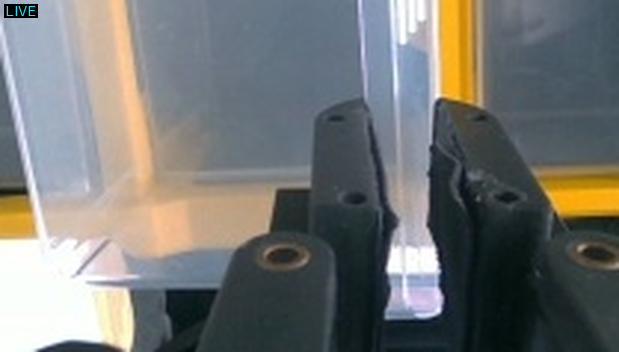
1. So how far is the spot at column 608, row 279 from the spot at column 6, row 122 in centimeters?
17.1
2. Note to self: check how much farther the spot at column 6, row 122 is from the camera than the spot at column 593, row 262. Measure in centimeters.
11.9
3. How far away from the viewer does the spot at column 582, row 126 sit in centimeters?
18.7
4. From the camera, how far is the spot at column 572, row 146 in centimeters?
18.8
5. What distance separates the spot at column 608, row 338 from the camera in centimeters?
5.8
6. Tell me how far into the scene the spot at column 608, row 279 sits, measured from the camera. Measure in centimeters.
6.5
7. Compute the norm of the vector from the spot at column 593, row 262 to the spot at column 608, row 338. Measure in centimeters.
1.2
